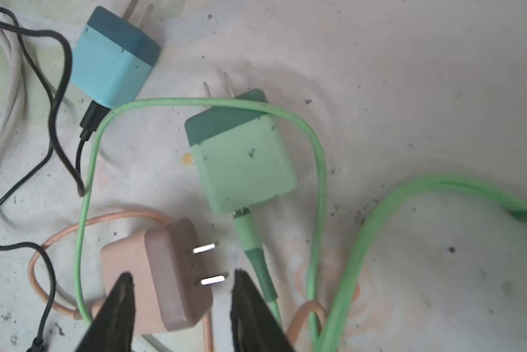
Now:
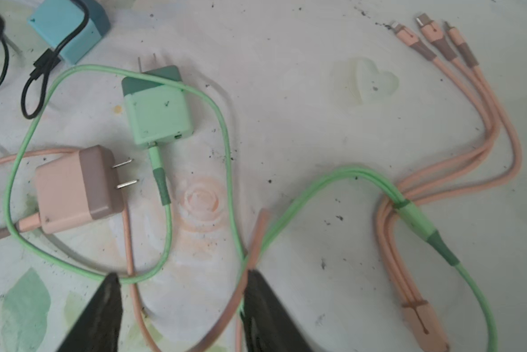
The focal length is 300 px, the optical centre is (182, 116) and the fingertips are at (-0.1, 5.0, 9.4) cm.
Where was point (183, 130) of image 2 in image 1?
[282, 191]
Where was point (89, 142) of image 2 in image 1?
[160, 205]
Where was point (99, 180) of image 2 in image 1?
[172, 280]
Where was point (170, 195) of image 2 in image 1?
[275, 283]
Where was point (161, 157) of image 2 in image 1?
[254, 231]
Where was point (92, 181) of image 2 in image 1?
[163, 280]
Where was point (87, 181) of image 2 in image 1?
[157, 280]
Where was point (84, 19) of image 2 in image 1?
[124, 55]
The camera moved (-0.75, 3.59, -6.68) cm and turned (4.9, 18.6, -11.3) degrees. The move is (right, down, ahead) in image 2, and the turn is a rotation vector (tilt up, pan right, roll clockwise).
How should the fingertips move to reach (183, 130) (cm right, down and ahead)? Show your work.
Same point in image 1: (282, 191)
Lens distortion: small
Corrected for the turn = (282, 191) rotated by (-4.9, -18.6, 11.3) degrees = (164, 223)
Parallax in y = 223 − 130 = 93 px
Pixels from centre = 223 − 116 = 107 px
Depth = (focal length × move down − pixels from centre × move ahead) ÷ parallax = (300 × 3.59 − 107 × (-6.68)) ÷ 93 = (1077 − (-714.76)) ÷ 93 = 1791.76 ÷ 93 = 19.3 cm
Right of the camera = (x − centre x) × depth ÷ focal length = (183 − 182) × 19.3 ÷ 300 = 0.1 cm
Down from the camera = (y − centre y) × depth ÷ focal length = (130 − 116) × 19.3 ÷ 300 = 0.9 cm
Offset = (right, down, depth) − fingertips = (0.1, 0.9, 19.3) − (-0.1, 5.0, 9.4) = (0.2, -4.1, 9.9) cm
Between the fingers? no
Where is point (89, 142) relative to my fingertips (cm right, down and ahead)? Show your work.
Same point in image 1: (160, 205)
Lens distortion: small
Corrected for the turn = (160, 205) rotated by (-4.9, -18.6, 11.3) degrees = (31, 226)
Parallax in y = 226 − 142 = 84 px
Pixels from centre = 226 − 116 = 110 px
Depth = (focal length × move down − pixels from centre × move ahead) ÷ parallax = (300 × 3.59 − 110 × (-6.68)) ÷ 84 = (1077 − (-734.8)) ÷ 84 = 1811.8 ÷ 84 = 21.6 cm
Right of the camera = (x − centre x) × depth ÷ focal length = (89 − 182) × 21.6 ÷ 300 = -6.7 cm
Down from the camera = (y − centre y) × depth ÷ focal length = (142 − 116) × 21.6 ÷ 300 = 1.9 cm
Offset = (right, down, depth) − fingertips = (-6.7, 1.9, 21.6) − (-0.1, 5.0, 9.4) = (-6.6, -3.1, 12.2) cm
Between the fingers? no
